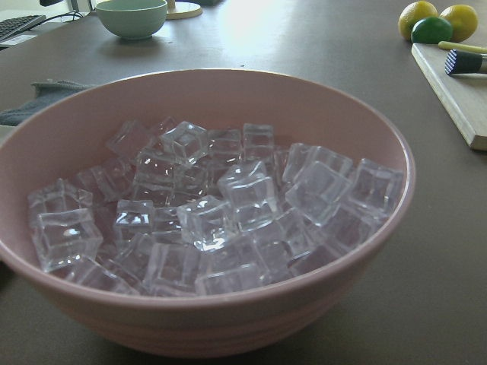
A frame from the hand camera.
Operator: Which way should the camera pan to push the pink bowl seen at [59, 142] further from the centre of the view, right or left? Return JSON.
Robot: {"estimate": "right"}
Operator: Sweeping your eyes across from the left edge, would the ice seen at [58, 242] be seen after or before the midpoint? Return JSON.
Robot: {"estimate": "before"}
